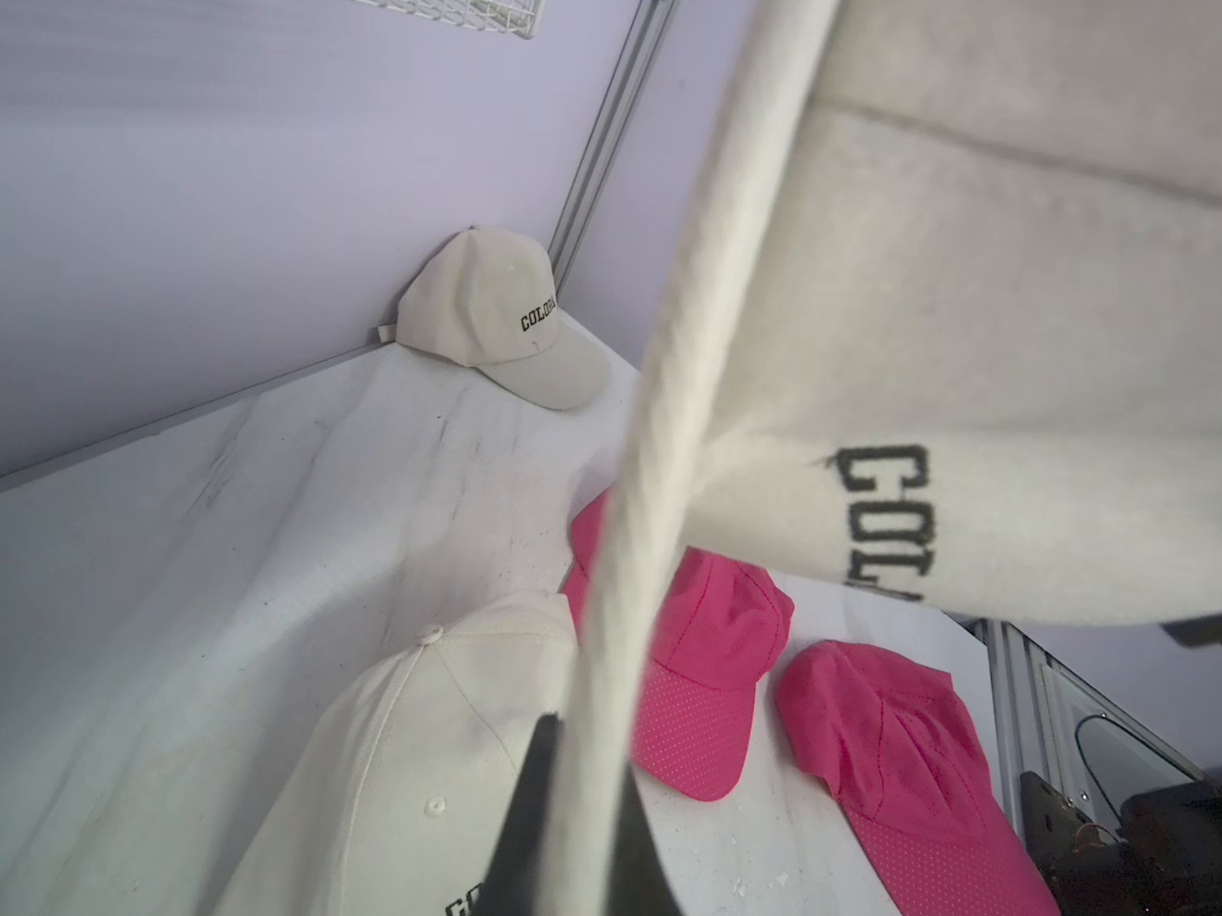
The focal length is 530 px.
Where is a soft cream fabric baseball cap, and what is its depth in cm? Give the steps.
Position in the image: (481, 316)
Opposite edges: (484, 374), (540, 244)
Span in pixels = sqrt((540 - 484)**2 + (374 - 244)**2) = 142 px
Physical span ~ 15.3 cm
Depth = focal length * physical span / span in pixels = 530 * 15.3 / 142 = 57.1 cm
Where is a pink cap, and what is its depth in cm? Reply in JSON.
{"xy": [875, 716], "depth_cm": 43.0}
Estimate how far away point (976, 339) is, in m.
0.079
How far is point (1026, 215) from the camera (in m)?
0.071
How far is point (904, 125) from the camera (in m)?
0.068
